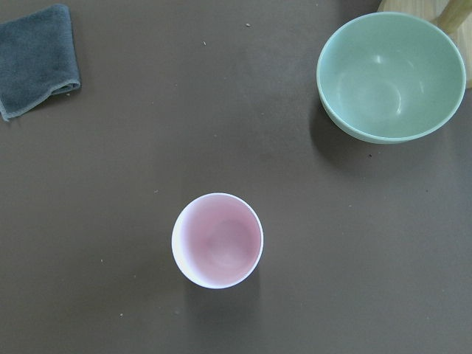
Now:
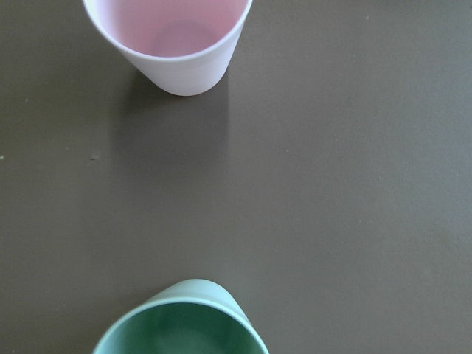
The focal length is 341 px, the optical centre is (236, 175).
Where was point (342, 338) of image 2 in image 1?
out of view
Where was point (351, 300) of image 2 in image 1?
out of view
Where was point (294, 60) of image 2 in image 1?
[301, 240]
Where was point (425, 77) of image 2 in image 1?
[396, 246]
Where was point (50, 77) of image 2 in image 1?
[148, 260]
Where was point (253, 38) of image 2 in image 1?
[272, 226]
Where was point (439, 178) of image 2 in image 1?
[413, 322]
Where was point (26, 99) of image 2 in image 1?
[135, 276]
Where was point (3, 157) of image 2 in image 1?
[122, 314]
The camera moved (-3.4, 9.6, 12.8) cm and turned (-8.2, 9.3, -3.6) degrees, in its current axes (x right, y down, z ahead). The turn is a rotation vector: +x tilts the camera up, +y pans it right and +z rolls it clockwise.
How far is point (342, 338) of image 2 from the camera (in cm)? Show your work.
In image 1: out of view, so can't triangulate
Estimated depth: about 22.0 cm
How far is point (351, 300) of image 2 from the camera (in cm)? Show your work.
In image 1: out of view, so can't triangulate
Estimated depth: about 22.2 cm
